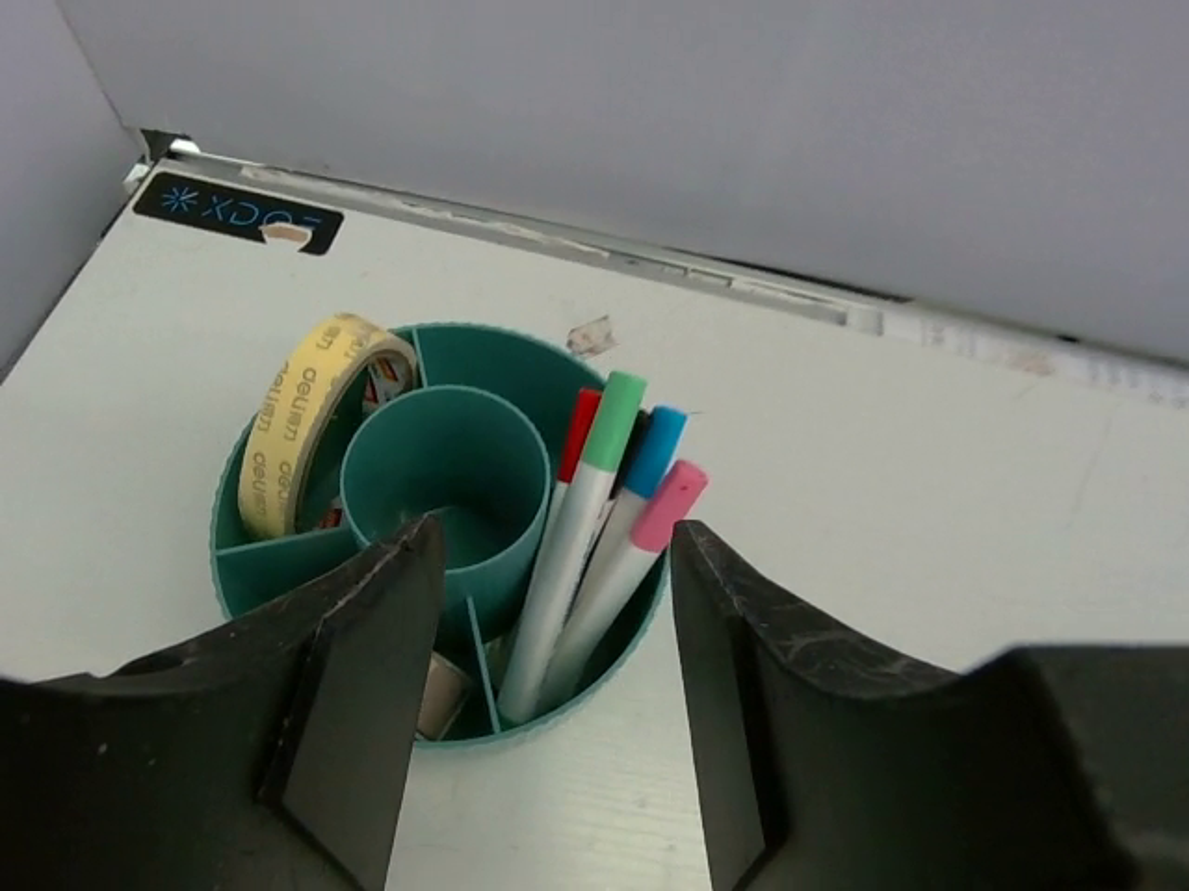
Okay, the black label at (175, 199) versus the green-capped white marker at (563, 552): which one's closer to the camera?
The nearer one is the green-capped white marker.
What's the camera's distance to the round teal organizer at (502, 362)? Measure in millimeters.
283 mm or so.
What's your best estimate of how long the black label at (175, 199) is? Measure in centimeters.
About 11.2 cm.
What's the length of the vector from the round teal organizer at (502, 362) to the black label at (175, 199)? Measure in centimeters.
It's about 25.7 cm.
